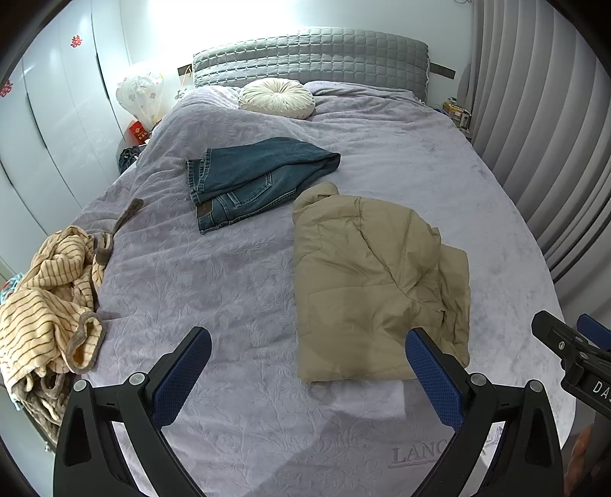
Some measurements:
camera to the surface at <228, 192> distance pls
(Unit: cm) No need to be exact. 56cm
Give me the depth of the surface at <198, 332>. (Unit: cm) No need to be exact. 10cm
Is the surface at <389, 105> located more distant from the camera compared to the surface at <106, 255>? Yes
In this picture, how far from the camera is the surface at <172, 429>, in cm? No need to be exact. 25cm
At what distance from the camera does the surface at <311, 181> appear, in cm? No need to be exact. 56cm
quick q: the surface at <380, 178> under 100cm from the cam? Yes
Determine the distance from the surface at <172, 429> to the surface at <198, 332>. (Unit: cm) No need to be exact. 31cm
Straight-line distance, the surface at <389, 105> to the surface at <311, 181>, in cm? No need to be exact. 78cm
